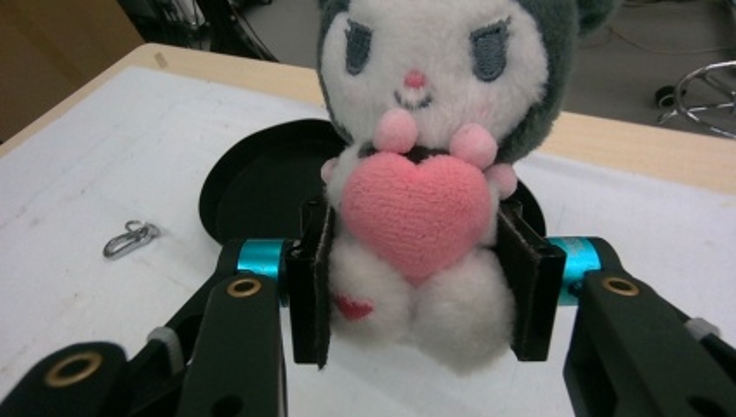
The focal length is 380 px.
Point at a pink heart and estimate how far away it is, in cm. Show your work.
Position in the image: (415, 209)
Opposite edges: (364, 158), (471, 248)
Apparent size = √((471 − 364)² + (248 − 158)²) = 140 px
True size ≈ 3.1 cm
Distance = focal length × true size / apparent size = 380 × 3.1 / 140 = 8.4 cm
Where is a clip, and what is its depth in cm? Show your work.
Position in the image: (134, 238)
Opposite edges: (104, 256), (149, 224)
Apparent size = √((149 − 104)² + (256 − 224)²) = 55 px
True size ≈ 5.1 cm
Distance = focal length × true size / apparent size = 380 × 5.1 / 55 = 35.2 cm
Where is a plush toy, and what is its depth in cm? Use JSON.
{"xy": [443, 72], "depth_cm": 7.9}
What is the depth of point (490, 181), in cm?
9.0
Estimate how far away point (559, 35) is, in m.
0.077
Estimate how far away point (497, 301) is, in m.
0.082
